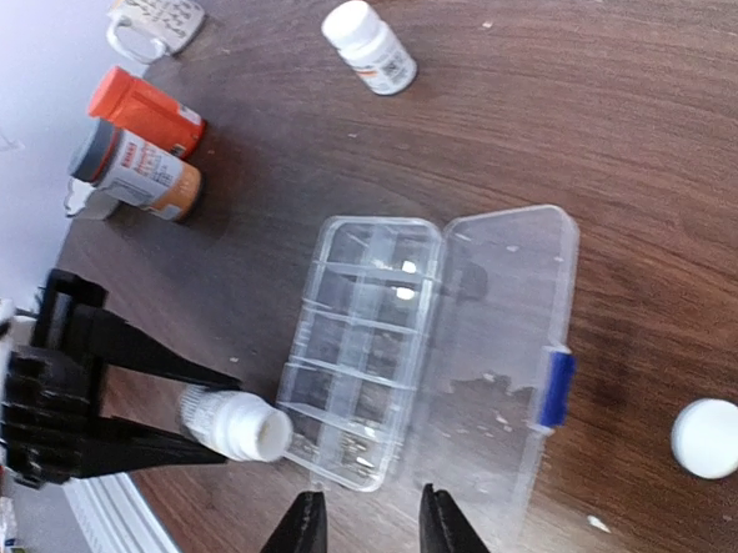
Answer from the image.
### Estimate the distance from the camera to the orange bottle seen at (x=146, y=110). I need it in cm.
roughly 31.8 cm

### the depth at the box seen at (x=366, y=342)? I need it in cm.
roughly 21.1 cm

### What's the camera depth reading for the loose white cap seen at (x=711, y=437)? I need it in cm.
roughly 10.7 cm

### checking depth order, the spot at pixel (x=373, y=115) or the spot at pixel (x=537, y=426) nearer the camera?
the spot at pixel (x=537, y=426)

### For this image, determine the depth of the grey-capped bottle seen at (x=135, y=172). I need it in cm.
roughly 28.4 cm

### Which object lies further away from the lens, the spot at pixel (x=44, y=390) or the spot at pixel (x=204, y=23)?
the spot at pixel (x=204, y=23)

### Of the spot at pixel (x=656, y=291) and the spot at pixel (x=160, y=172), which is a longer way from the camera?
the spot at pixel (x=160, y=172)

### How far is the spot at pixel (x=231, y=425) from me, looking through this camera? I need it in cm.
roughly 17.4 cm

